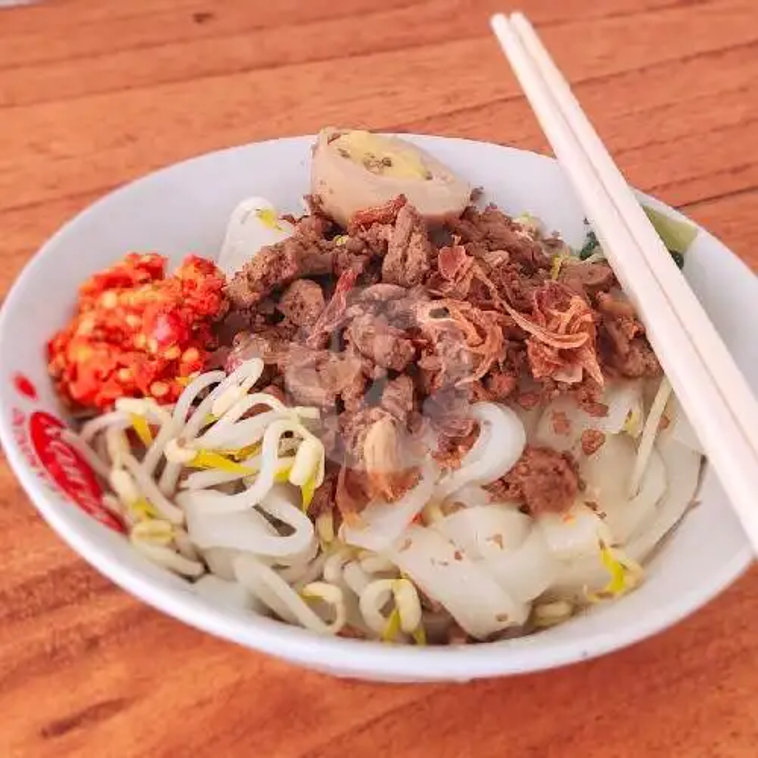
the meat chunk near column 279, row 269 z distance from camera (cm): 45
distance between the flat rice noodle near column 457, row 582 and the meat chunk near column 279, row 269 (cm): 10
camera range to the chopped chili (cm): 44
